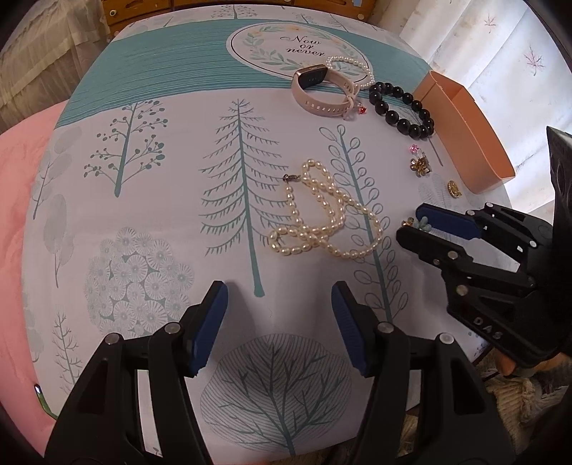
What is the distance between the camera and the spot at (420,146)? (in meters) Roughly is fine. 0.20
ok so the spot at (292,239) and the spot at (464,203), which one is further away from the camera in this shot spot at (464,203)
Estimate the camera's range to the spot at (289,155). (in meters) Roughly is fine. 0.16
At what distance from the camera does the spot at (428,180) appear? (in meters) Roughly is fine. 0.18
